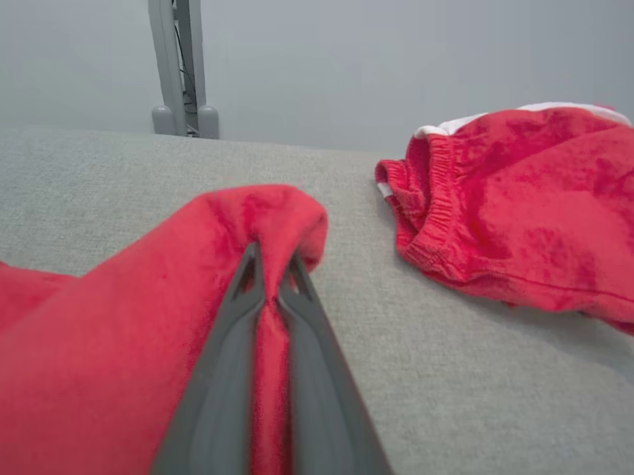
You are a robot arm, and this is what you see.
Question: Would you say pixel (70, 151) is behind pixel (511, 306), depth-wise, from the camera's view? Reply YES or NO.
Answer: YES.

Question: Would you say pixel (527, 81) is behind pixel (559, 454), depth-wise, from the camera's view? Reply YES or NO.
Answer: YES.

Question: Would you say pixel (369, 74) is behind pixel (580, 287), depth-wise, from the camera's view? Reply YES or NO.
Answer: YES.

Question: What's the camera depth reading for pixel (360, 268)? Round it.
Answer: 21 cm.

